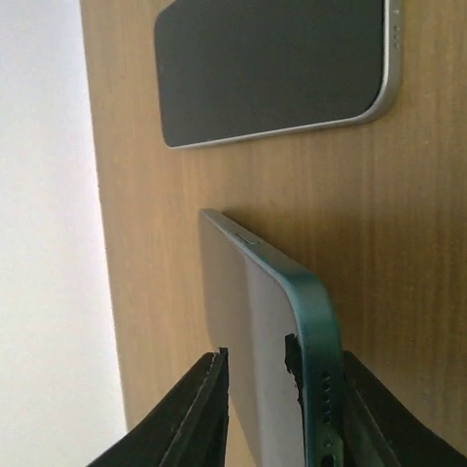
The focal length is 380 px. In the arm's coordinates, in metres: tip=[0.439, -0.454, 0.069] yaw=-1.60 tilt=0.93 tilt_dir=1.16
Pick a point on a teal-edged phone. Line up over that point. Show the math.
Teal-edged phone: at (266, 301)
Going straight down, the gripper lands at: (276, 374)
Offset right in the image ≈ -0.003 m
Offset up in the image ≈ 0.019 m
Image right, in the arm's axes = (cos(yaw), sin(yaw)) = (cos(-1.60), sin(-1.60)) = (-0.029, -1.000)
Image up, in the arm's axes = (-sin(yaw), cos(yaw)) = (1.000, -0.029)
Move = offset right × image right + offset up × image up = -0.003 × (-0.029, -1.000) + 0.019 × (1.000, -0.029) = (0.019, 0.002) m
Target = tip + move = (0.439, -0.454) + (0.019, 0.002) = (0.458, -0.452) m
Length of the move = √(0.019² + 0.002²) = 0.019 m
Lined up already (within 0.02 m)? 0.019 < 0.02, so yes
